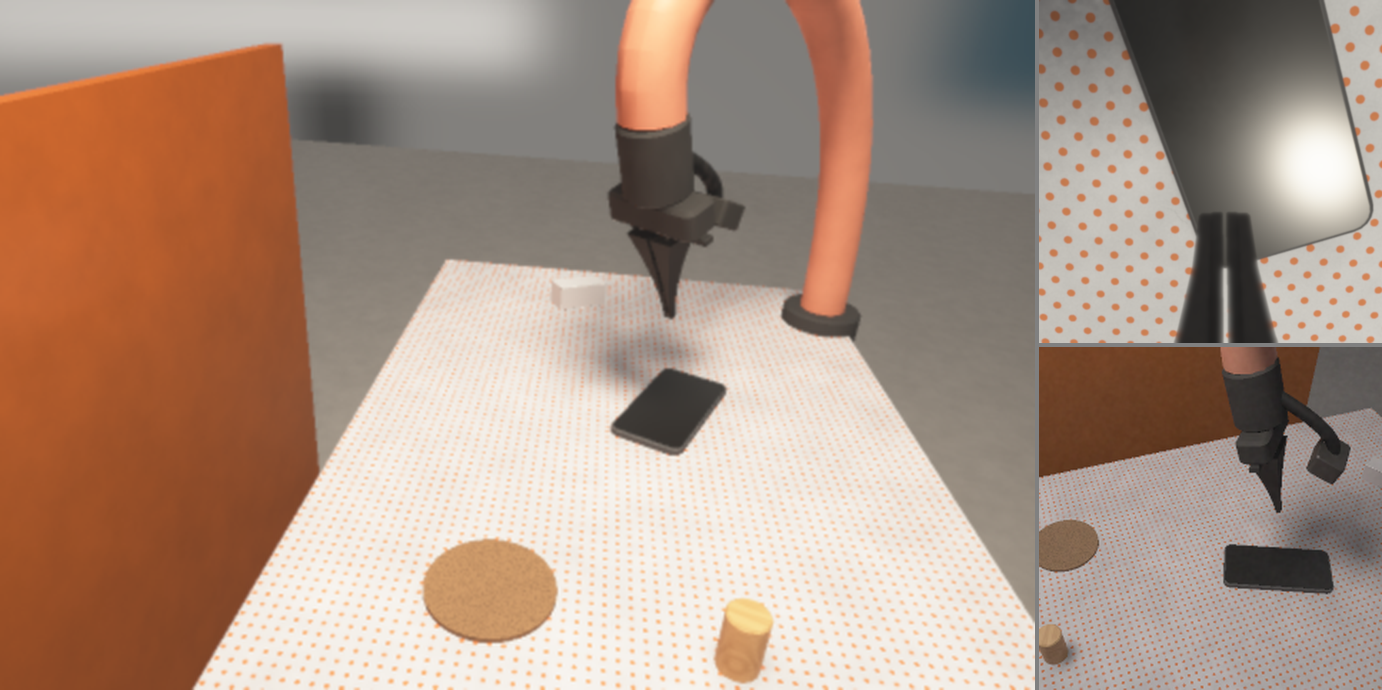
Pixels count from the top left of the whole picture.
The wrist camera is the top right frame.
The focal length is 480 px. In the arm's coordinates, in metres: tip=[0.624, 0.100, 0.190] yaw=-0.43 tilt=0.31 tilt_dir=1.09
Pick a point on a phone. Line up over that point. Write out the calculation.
Phone: at (1251, 114)
Spot straight below the gripper: (1218, 117)
Gap right in the picture ≈ 0.012 m
Gap up in the picture ≈ 0.001 m
Picture right, in the arm's axes = (cos(yaw), sin(yaw)) = (cos(-0.43), sin(-0.43)) = (0.909, -0.417)
Picture up, in the arm's axes = (-sin(yaw), cos(yaw)) = (0.417, 0.909)
Move = gap right · picture right + gap up · picture up = 0.012 · (0.909, -0.417) + 0.001 · (0.417, 0.909) = (0.011, -0.004) m
New position = tip + move = (0.624, 0.100) + (0.011, -0.004) = (0.635, 0.096) m
Length of the move = √(0.011² + (-0.004)²) = 0.012 m
Lined up before the move (within 0.02 m)? 0.012 < 0.02, so yes
